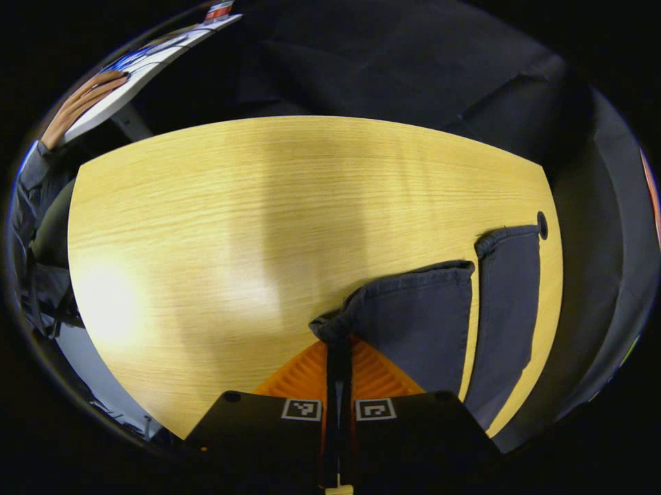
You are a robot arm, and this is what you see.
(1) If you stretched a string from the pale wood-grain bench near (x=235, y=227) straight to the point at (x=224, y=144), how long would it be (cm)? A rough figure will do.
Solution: The distance from the pale wood-grain bench near (x=235, y=227) to the point at (x=224, y=144) is 8cm.
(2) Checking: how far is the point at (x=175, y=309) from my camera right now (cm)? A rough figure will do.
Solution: From the viewpoint of this photo, the point at (x=175, y=309) is 13cm away.
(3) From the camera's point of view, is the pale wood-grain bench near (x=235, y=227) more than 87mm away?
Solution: yes
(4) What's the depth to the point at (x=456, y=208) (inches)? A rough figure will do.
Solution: From where the picture was taken, the point at (x=456, y=208) is about 7in away.
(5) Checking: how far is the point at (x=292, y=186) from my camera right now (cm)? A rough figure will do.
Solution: The point at (x=292, y=186) is at a depth of 15cm.
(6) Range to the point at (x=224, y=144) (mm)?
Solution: The depth of the point at (x=224, y=144) is 140mm.
